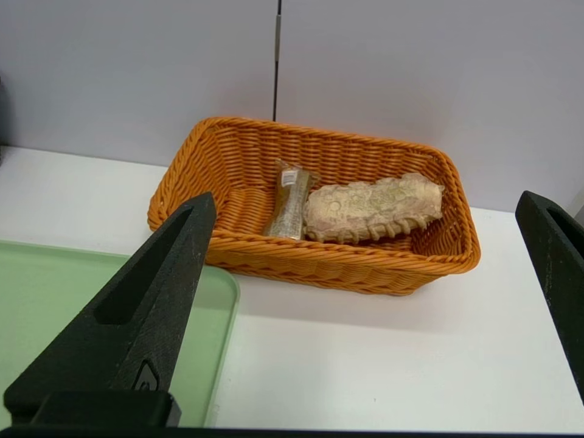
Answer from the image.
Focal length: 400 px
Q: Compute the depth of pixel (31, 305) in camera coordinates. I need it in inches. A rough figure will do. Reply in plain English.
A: The z-distance from the camera to pixel (31, 305) is 15 inches.
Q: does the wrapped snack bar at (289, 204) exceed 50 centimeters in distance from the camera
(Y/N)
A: N
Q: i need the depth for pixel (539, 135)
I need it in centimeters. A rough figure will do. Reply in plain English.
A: Seen from the camera, pixel (539, 135) lies at a depth of 44 centimeters.
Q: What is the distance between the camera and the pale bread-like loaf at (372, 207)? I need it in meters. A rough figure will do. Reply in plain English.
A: The pale bread-like loaf at (372, 207) has a depth from the camera of 0.41 meters.
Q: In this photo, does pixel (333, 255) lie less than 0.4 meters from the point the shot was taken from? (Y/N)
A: Y
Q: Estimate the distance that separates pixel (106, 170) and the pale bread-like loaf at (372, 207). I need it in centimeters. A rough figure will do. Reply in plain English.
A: The distance from pixel (106, 170) to the pale bread-like loaf at (372, 207) is 34 centimeters.
